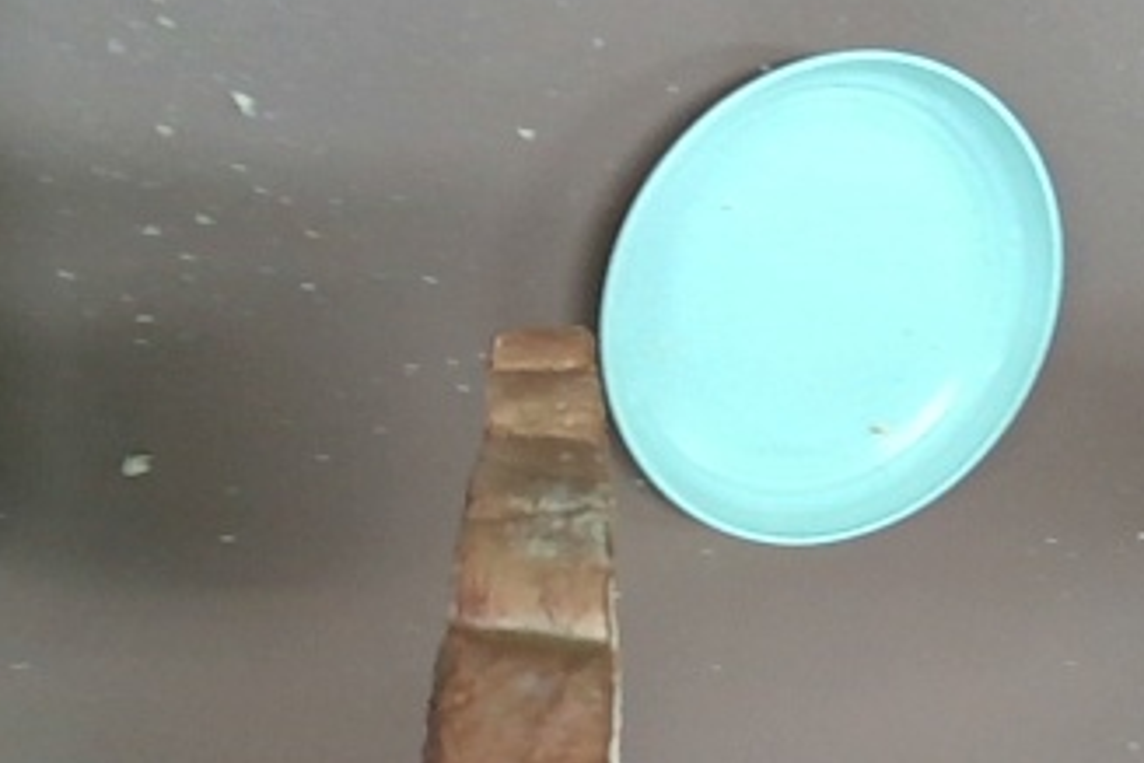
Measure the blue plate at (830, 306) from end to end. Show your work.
Physical size ≈ 19.9 cm
Opposite edges: (832, 54), (832, 537)
Size in pixels = 537 - 54 = 483 px
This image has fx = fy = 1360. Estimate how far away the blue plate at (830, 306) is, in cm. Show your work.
Distance = focal length * physical size / size in pixels = 1360 * 19.9 / 483 = 56.0 cm
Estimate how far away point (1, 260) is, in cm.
44.9
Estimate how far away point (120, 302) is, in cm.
46.6
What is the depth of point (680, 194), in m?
0.509
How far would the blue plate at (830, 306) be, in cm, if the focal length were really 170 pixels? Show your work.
Distance = focal length * physical size / size in pixels = 170 * 19.9 / 483 = 7.0 cm
